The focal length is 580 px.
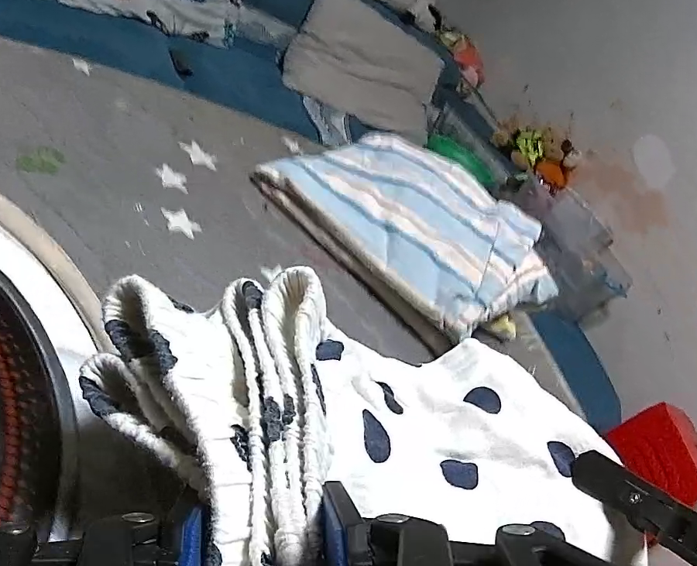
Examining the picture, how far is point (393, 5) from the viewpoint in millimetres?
2027

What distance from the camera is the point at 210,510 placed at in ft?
0.393

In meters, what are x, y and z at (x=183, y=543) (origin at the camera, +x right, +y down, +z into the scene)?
(-0.031, 0.050, 0.100)

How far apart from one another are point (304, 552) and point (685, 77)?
215.1 cm

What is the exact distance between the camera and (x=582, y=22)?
6.746ft

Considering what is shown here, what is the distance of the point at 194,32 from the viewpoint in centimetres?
157.8

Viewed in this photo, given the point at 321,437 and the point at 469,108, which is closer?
the point at 321,437

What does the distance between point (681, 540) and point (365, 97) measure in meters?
1.883

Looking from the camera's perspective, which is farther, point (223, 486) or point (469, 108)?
point (469, 108)

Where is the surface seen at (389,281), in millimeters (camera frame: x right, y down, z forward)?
(29, -1, 401)

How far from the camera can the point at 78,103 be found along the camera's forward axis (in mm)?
356

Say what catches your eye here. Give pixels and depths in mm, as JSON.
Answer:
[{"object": "red box", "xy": [664, 454], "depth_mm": 1233}]

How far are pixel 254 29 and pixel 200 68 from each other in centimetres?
43.0

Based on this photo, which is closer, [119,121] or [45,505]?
[45,505]

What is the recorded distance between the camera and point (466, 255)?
1.424ft

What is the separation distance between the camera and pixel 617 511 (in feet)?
0.749

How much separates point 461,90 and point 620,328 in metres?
1.147

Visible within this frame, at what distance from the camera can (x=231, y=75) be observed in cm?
154.6
